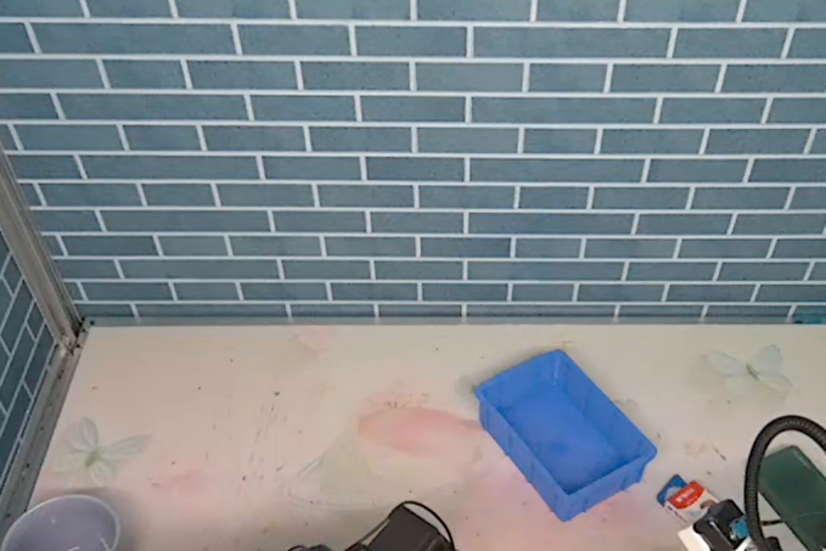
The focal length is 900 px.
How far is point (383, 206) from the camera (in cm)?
112.0
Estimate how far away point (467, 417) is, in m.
1.133
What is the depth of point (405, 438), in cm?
111.7
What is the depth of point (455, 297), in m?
1.248
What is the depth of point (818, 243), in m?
1.172
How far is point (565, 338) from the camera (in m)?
1.221
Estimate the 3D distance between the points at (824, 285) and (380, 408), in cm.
63.1
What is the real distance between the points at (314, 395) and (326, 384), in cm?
2.1
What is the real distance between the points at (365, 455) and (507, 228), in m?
0.343
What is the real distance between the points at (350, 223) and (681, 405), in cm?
48.3
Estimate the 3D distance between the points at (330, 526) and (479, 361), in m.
0.311
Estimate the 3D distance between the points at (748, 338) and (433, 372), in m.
0.442
